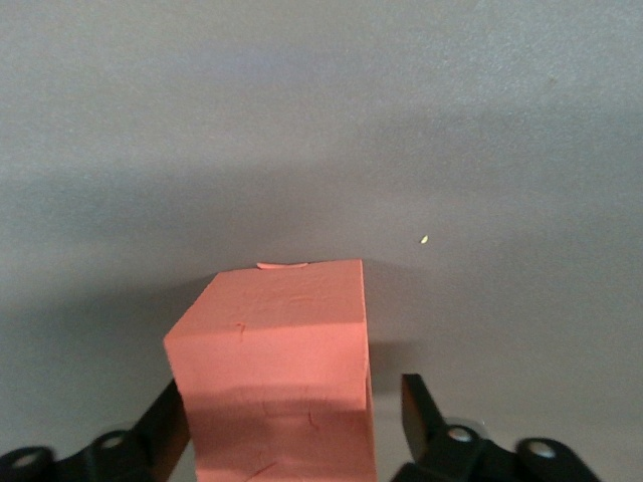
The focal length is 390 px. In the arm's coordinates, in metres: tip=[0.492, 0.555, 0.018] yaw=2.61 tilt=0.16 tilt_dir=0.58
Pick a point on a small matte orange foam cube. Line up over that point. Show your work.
Small matte orange foam cube: pixel (268, 348)
Spot straight below the gripper: (298, 384)
Offset right in the image ≈ -0.003 m
Offset up in the image ≈ 0.040 m
Image right, in the arm's axes = (cos(yaw), sin(yaw)) = (cos(2.61), sin(2.61)) = (-0.862, 0.507)
Image up, in the arm's axes = (-sin(yaw), cos(yaw)) = (-0.507, -0.862)
Move = offset right × image right + offset up × image up = -0.003 × (-0.862, 0.507) + 0.040 × (-0.507, -0.862) = (-0.018, -0.036) m
Goal = tip + move = (0.492, 0.555) + (-0.018, -0.036) = (0.474, 0.519) m
Distance to move = √((-0.018)² + (-0.036)²) = 0.040 m
Already lined up (within 0.02 m)? 0.040 ≥ 0.02, so no
